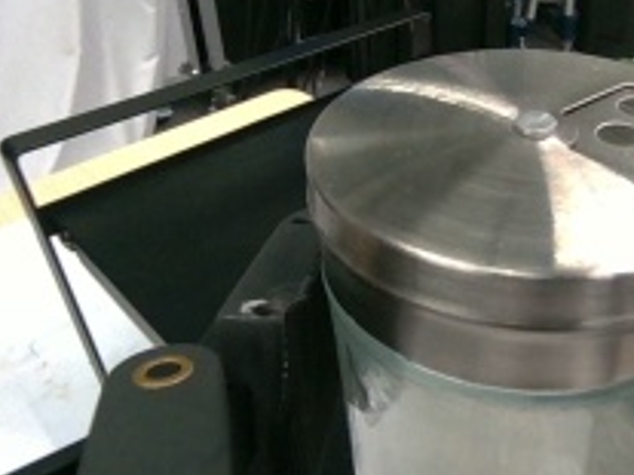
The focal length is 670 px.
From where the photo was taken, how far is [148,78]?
185.4 cm

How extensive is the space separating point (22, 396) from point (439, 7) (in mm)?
1707

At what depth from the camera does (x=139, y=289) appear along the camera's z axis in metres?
0.244

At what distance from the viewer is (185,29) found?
6.315 ft

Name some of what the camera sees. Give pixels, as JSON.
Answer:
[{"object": "glass", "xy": [519, 458]}, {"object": "lid", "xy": [534, 176]}]

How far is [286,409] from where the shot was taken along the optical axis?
7.5cm

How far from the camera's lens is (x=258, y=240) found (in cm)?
25.9

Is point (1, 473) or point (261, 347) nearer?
point (261, 347)

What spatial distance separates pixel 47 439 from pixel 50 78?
4.914 feet

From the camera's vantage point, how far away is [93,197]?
0.294 metres

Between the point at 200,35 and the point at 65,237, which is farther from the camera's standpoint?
the point at 200,35

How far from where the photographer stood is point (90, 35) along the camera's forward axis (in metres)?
1.729

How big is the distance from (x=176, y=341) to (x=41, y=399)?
0.222 meters

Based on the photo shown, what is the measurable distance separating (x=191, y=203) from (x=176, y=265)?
0.038 metres

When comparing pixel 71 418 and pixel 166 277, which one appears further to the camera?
pixel 71 418

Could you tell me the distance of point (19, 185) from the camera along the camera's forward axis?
27.3 centimetres

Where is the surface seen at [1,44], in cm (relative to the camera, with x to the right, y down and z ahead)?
(-70.6, -44.4, 166.5)

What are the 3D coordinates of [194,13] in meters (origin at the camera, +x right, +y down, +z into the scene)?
(-0.331, -0.625, 1.929)
